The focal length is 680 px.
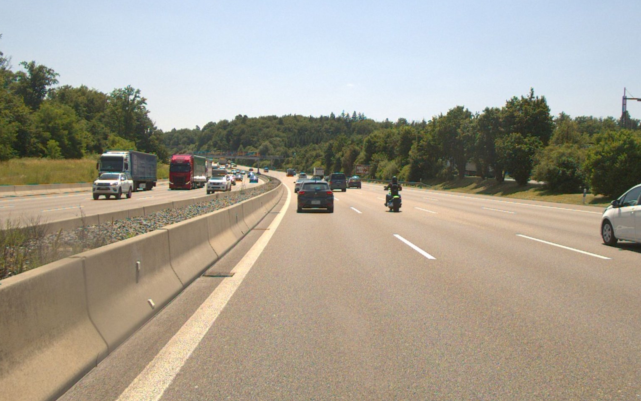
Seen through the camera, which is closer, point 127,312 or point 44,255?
point 127,312

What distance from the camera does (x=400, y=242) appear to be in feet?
55.6

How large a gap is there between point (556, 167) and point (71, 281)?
62920 millimetres

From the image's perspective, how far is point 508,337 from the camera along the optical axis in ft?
22.2

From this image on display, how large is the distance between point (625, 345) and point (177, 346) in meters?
4.20

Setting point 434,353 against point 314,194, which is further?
point 314,194

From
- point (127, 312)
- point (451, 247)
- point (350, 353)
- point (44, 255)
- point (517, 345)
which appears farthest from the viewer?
point (451, 247)

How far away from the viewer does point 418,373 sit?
5.47 m

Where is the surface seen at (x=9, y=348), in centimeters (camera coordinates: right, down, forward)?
(-198, 90, 440)

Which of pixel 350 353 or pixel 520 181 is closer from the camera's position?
pixel 350 353

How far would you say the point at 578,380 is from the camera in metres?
5.21

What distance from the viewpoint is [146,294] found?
25.3ft

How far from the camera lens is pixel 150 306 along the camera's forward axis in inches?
293

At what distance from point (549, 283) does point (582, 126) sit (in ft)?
215

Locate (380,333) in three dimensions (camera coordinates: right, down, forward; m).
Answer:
(0.61, 1.29, 6.96)

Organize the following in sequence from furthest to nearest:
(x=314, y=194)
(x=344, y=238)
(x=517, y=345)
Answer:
(x=314, y=194) → (x=344, y=238) → (x=517, y=345)

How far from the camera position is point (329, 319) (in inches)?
301

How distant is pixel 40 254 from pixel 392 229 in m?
14.3

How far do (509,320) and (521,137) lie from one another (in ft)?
233

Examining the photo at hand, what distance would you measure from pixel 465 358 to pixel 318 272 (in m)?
5.75

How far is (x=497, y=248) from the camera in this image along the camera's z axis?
15.4 metres

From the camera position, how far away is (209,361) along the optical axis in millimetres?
5859

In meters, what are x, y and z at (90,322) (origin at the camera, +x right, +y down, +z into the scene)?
(-1.96, 0.99, 5.88)
